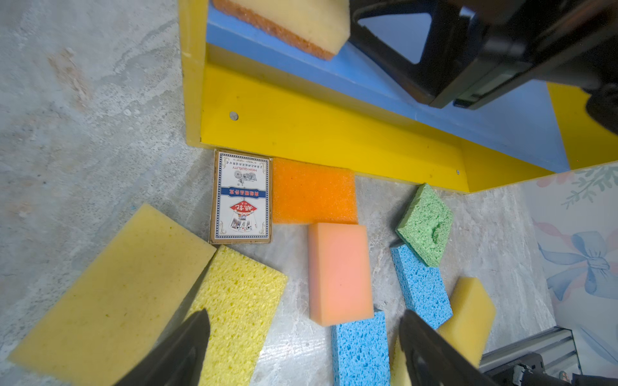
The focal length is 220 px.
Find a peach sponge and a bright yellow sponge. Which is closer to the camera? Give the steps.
Peach sponge: pixel (340, 270), depth: about 24.2 cm
Bright yellow sponge: pixel (240, 293), depth: about 20.3 cm
Compare the depths: 20.3 < 24.2
Closer: bright yellow sponge
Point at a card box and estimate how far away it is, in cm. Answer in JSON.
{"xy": [241, 197], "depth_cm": 21.8}
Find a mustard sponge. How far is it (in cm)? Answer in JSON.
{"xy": [110, 287], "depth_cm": 16.0}
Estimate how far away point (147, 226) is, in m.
0.177
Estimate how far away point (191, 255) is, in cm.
18.8
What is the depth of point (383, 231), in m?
0.324
